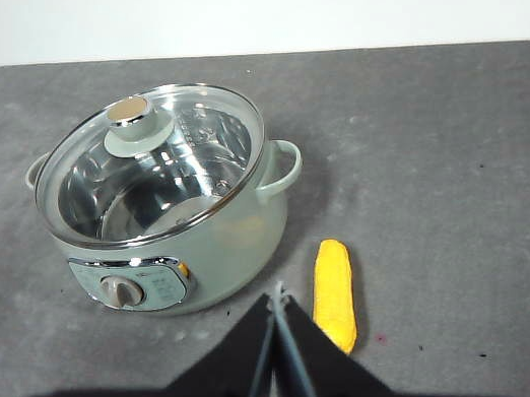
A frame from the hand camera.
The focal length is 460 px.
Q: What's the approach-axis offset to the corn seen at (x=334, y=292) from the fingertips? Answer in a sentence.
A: Measured along the approach axis, the fingertips are short of the corn seen at (x=334, y=292) by 10.8 in.
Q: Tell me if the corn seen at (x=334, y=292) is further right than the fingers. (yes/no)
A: Yes.
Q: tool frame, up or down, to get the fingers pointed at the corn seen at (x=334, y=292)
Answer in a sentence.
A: In the end effector's frame, the vertical direction toward the corn seen at (x=334, y=292) is down.
